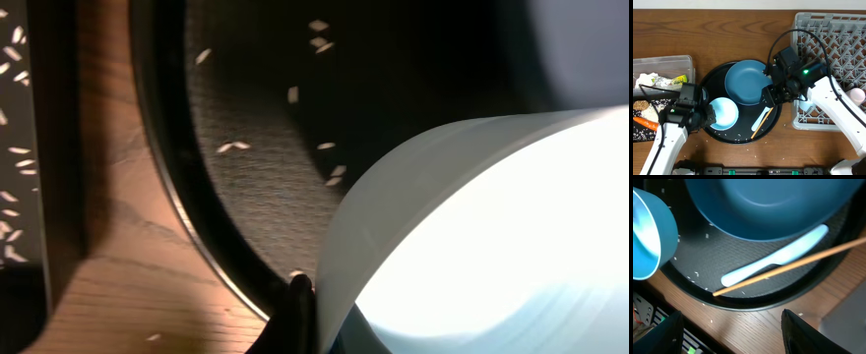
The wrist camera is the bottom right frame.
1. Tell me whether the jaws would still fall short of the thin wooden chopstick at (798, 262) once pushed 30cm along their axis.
No
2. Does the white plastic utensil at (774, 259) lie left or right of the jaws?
Should be right.
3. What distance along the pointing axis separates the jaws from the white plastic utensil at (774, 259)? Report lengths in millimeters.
Estimated 136mm.
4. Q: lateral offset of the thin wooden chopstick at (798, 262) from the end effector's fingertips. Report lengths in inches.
I'd say 3.3in to the right.
